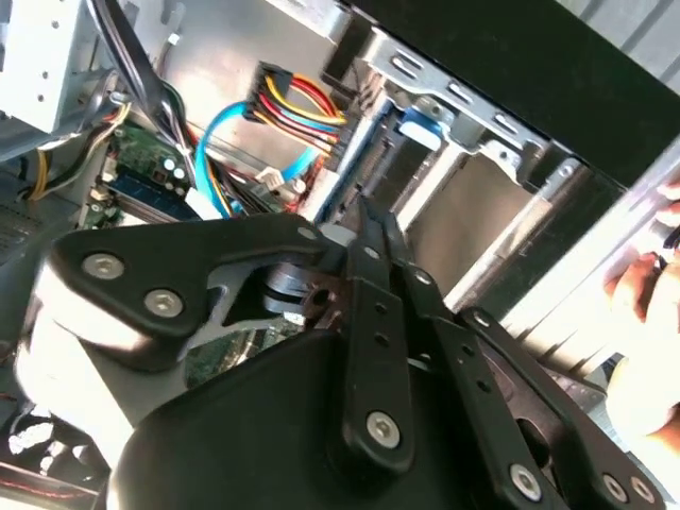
Between pixel (394, 488) and pixel (363, 130), the one more in the foreground is pixel (394, 488).
Weighing pixel (114, 228) against pixel (387, 192) for camera distance, the nearer is pixel (114, 228).
Pixel (23, 402) lies at roughly 14 inches from the camera.
The estimated depth of pixel (618, 273) from the camera is 15 inches.
Pixel (621, 353) is at a depth of 17 inches.
Pixel (621, 353) lies at a distance from pixel (23, 402) of about 22 inches.
